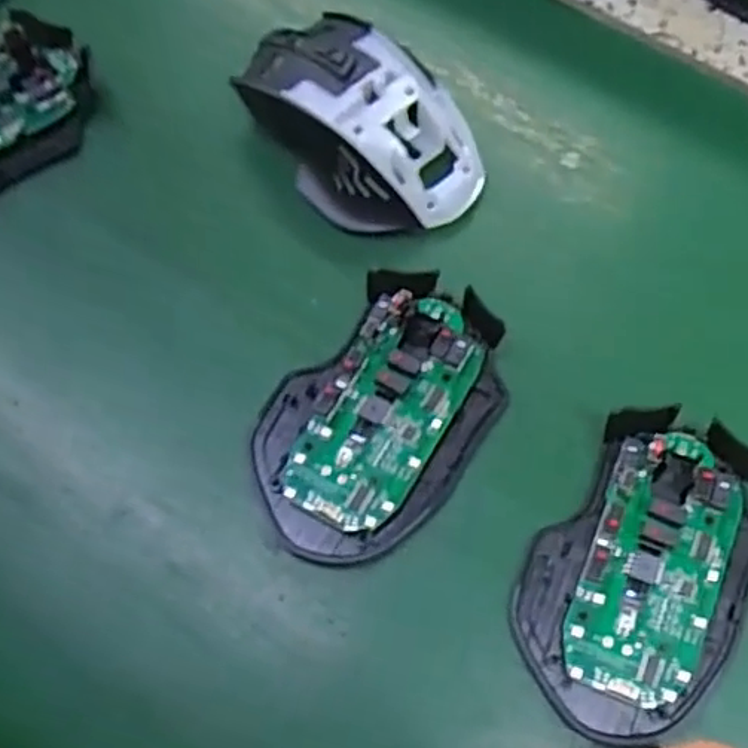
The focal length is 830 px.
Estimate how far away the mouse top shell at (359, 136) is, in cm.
34.5
